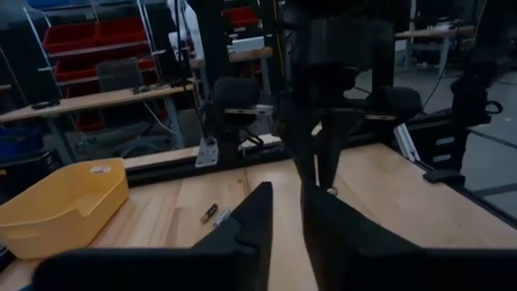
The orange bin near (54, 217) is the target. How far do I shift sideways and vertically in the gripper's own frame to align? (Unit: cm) left by 30.4 cm, then down by 16.4 cm
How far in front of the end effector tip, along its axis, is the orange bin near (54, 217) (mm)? about 215 mm
